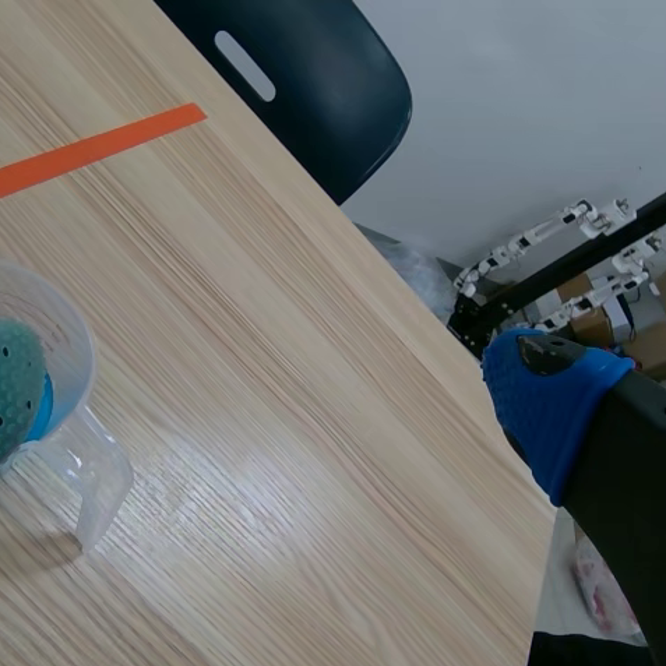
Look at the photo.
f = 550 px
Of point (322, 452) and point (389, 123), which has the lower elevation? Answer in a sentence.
It's point (322, 452).
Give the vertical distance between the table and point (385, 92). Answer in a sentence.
Its height is 5.4 centimetres.
